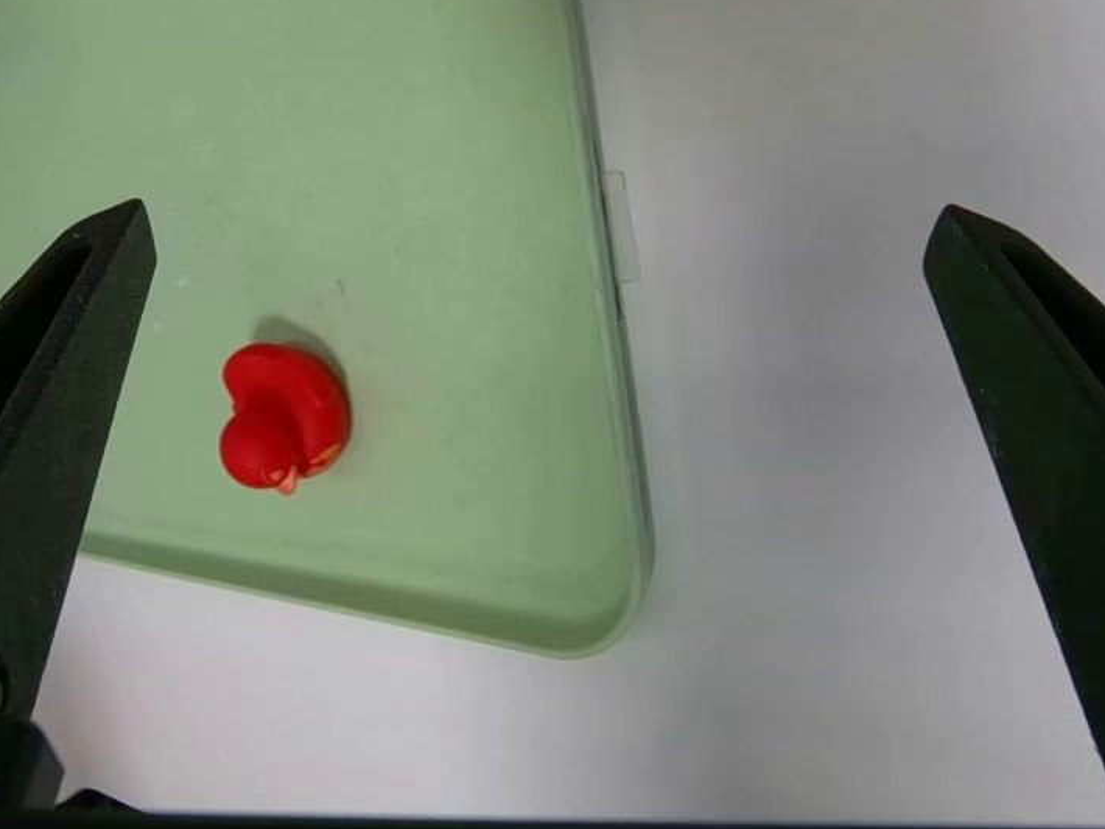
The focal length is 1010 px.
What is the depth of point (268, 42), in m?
0.346
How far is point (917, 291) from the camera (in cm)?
23.3
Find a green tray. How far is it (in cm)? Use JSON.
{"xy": [263, 48], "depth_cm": 34.7}
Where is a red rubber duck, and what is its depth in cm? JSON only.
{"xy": [285, 437], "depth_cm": 33.1}
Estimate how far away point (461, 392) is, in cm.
31.9
